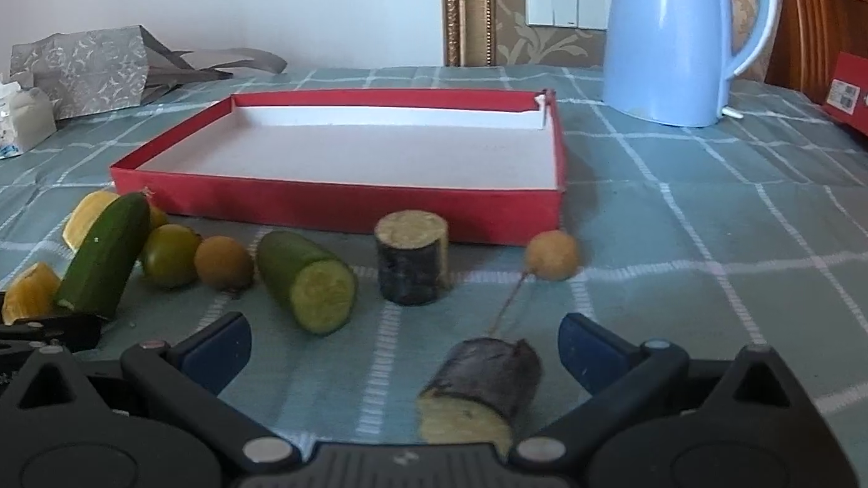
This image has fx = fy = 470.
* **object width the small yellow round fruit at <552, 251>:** 27 mm
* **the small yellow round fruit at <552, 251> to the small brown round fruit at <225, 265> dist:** 161 mm
